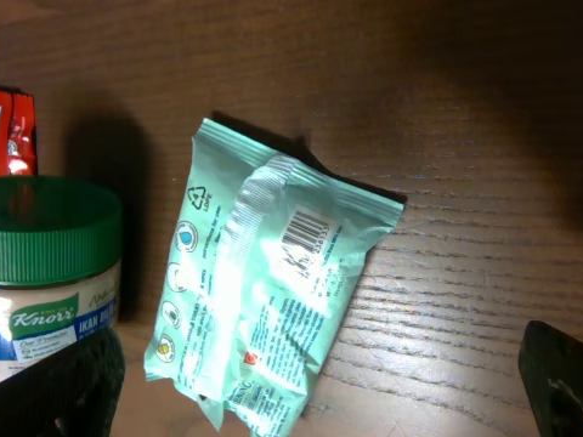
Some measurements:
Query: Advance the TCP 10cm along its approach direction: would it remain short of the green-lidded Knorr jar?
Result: no
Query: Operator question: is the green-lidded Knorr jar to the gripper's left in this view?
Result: yes
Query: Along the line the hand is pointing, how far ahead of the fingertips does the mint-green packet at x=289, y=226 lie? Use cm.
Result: 5.6
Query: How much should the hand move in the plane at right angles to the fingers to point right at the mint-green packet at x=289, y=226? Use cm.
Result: 0.9 left, 0.9 up
